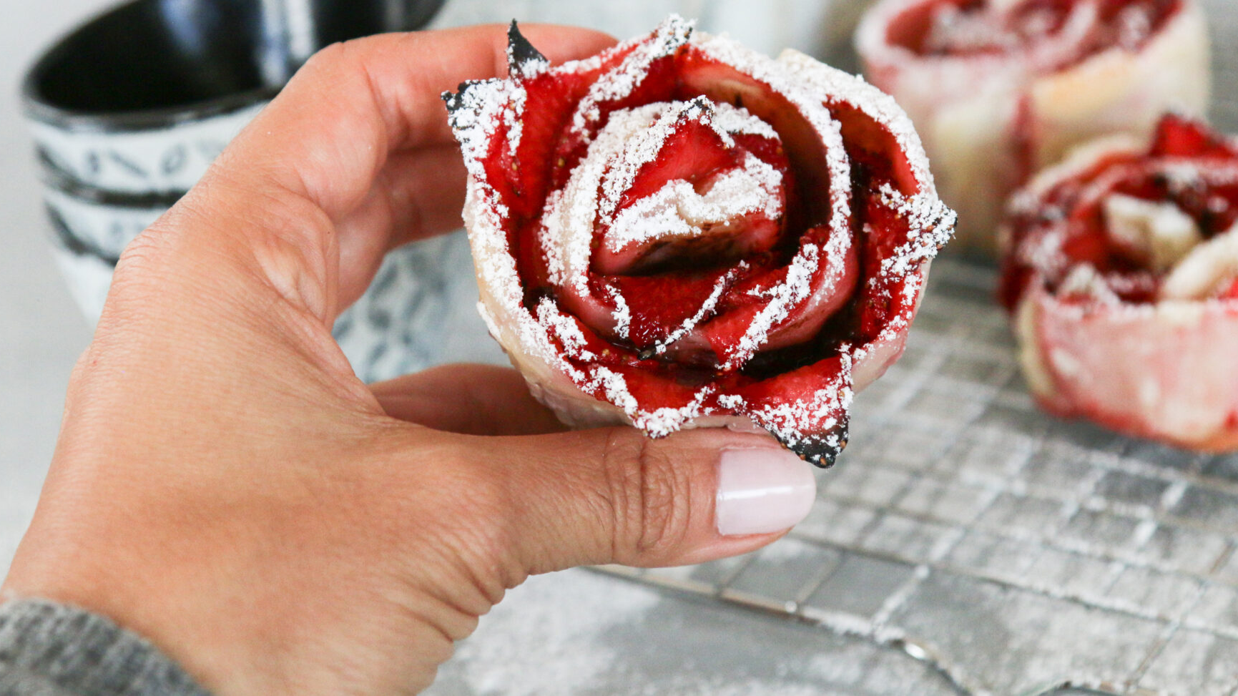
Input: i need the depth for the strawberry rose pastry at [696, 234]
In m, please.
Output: Looks like 0.287 m.
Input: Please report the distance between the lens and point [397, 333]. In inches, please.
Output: Around 15.0 in.
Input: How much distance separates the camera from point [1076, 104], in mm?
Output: 427 mm from the camera.
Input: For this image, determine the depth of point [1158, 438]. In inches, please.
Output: 15.1 in, roughly.
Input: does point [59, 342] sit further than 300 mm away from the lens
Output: Yep.
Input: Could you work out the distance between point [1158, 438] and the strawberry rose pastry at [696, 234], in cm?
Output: Around 13.9 cm.
